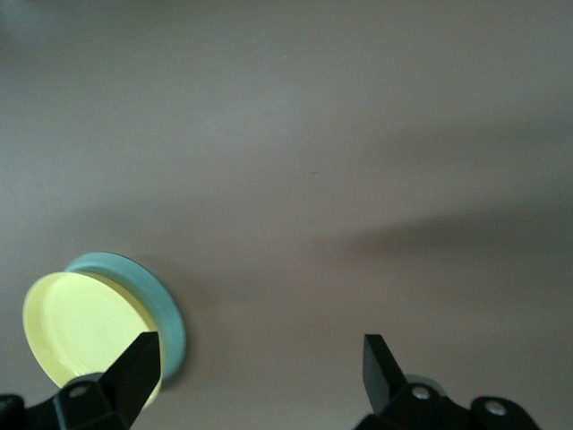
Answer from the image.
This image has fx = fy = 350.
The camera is 300 mm above the table.
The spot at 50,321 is 19 mm above the table.
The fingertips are 167 mm off the table.
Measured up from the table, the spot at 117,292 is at 29 mm.
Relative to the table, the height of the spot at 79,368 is 17 mm.
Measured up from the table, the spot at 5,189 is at 0 mm.
